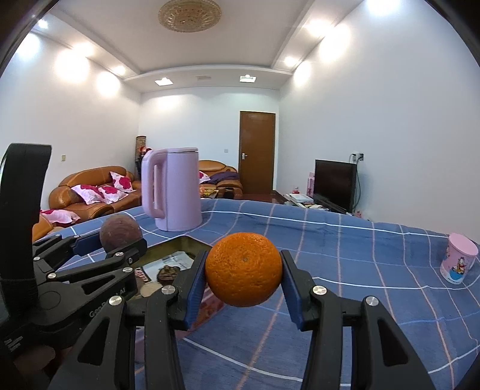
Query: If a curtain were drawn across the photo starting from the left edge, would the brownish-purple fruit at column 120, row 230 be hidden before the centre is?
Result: yes
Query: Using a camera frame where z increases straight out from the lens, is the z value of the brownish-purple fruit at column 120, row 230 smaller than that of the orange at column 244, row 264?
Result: no
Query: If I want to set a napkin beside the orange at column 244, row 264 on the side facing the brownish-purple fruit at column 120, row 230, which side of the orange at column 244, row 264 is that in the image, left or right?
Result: left
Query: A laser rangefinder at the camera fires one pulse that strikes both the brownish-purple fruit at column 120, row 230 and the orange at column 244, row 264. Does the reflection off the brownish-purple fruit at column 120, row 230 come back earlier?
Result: no
